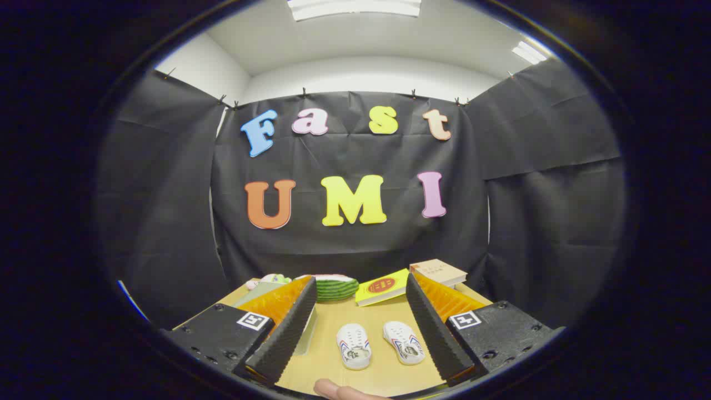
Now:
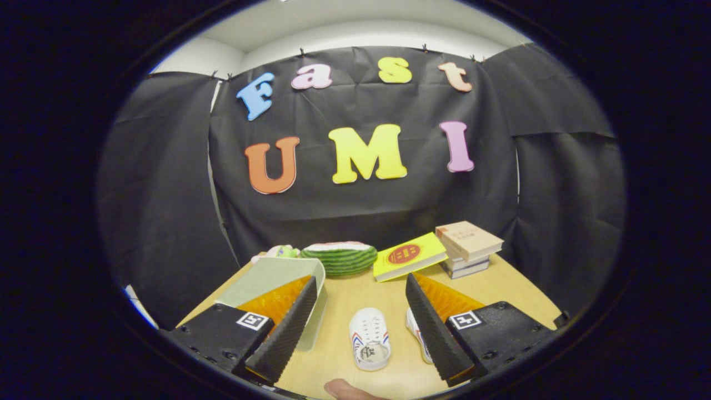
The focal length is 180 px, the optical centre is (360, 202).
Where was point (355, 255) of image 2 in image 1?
[340, 285]
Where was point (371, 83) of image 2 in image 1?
[361, 134]
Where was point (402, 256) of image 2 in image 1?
[380, 287]
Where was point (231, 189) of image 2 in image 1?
[229, 218]
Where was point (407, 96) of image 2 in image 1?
[392, 147]
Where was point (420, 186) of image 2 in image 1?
[397, 230]
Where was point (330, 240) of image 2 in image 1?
[318, 272]
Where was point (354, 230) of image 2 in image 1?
[338, 266]
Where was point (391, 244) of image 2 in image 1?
[371, 278]
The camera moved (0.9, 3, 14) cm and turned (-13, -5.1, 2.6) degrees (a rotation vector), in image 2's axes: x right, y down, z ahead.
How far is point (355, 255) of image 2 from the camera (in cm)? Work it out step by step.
Same point in image 1: (340, 285)
Lens distortion: too large to triangulate
Depth by eye ~ 59.9 cm
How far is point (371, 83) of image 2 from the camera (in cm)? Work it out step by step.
Same point in image 1: (361, 134)
Lens distortion: too large to triangulate
Depth by eye ~ 74.6 cm
